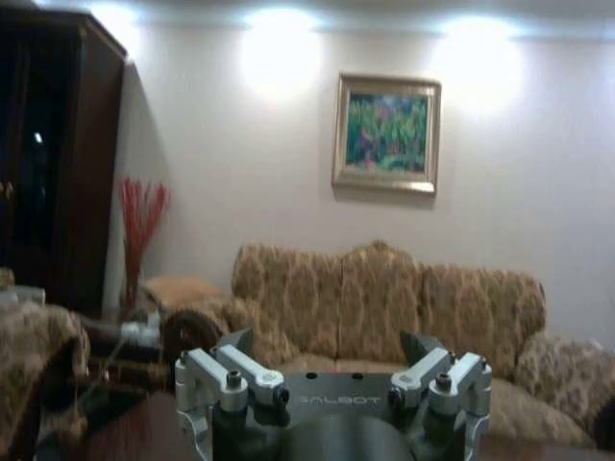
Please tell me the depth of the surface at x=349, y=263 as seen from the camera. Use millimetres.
2147 mm or so.
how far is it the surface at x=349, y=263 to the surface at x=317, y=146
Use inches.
Just about 31.0 in.
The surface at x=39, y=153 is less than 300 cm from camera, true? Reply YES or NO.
YES
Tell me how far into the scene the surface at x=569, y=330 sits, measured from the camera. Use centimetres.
The surface at x=569, y=330 sits about 221.9 cm away.
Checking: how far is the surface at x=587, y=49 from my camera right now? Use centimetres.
The camera is 236.8 cm from the surface at x=587, y=49.
